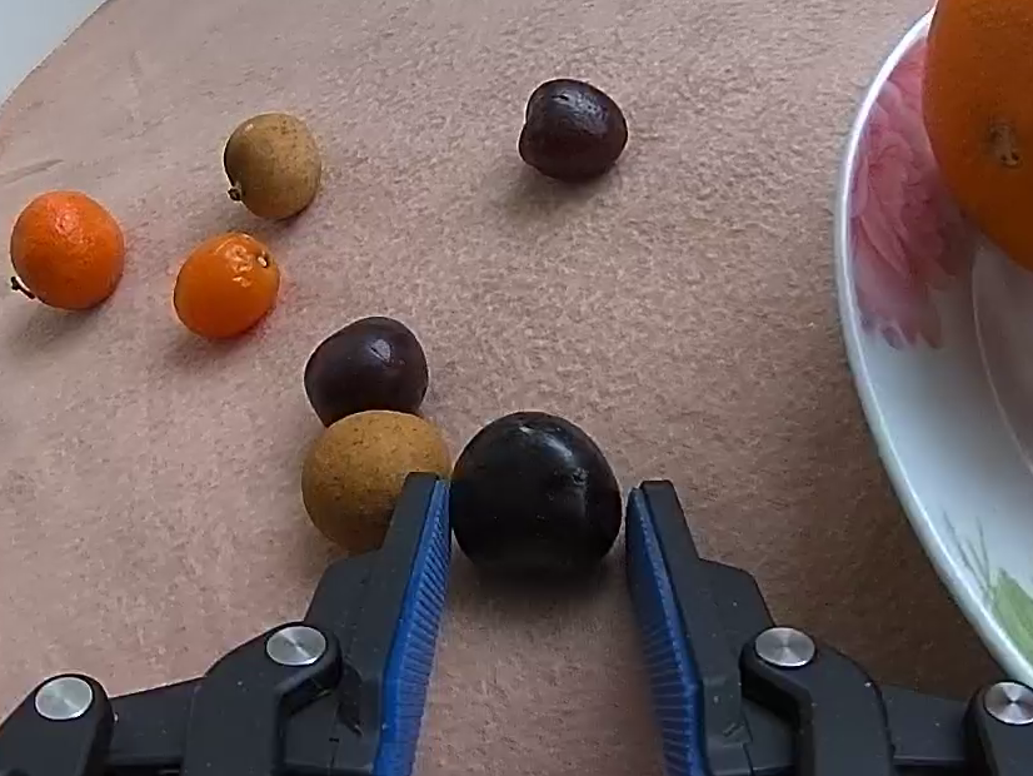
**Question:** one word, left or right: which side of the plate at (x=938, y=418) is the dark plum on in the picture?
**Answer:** left

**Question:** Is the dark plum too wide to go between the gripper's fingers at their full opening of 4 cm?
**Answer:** no

